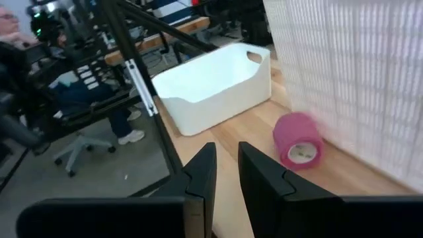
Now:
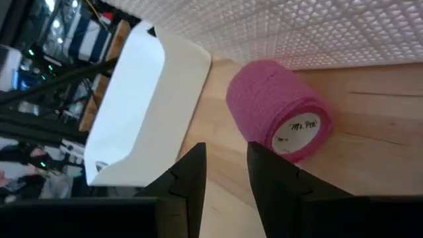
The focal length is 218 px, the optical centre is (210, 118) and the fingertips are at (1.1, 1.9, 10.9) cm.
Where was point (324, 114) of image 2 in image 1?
[319, 149]
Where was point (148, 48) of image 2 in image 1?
[237, 62]
